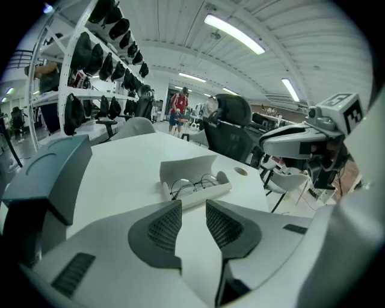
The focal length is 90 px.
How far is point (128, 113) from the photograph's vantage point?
1274 millimetres

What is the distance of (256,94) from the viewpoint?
11.200 ft

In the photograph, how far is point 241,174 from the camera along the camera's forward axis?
333mm

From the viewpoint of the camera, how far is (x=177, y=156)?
343 mm

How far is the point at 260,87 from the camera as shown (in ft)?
9.450

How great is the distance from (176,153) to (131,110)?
1.624 m

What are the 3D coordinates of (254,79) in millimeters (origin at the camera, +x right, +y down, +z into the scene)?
(2280, -2932, 2506)

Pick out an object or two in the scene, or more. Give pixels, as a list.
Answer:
- glasses [191, 183]

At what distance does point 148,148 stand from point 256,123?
127.3 centimetres

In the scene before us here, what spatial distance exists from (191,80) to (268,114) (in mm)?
4122

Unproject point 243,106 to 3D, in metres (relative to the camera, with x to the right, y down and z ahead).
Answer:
(0.283, -0.283, 0.457)

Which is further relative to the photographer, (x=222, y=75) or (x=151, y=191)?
(x=222, y=75)

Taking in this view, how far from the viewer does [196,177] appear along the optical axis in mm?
245

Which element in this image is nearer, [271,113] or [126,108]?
[126,108]

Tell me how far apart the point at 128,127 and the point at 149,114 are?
2442mm

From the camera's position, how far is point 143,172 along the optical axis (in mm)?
219

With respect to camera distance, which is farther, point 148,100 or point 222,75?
point 222,75

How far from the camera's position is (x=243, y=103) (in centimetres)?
44.8
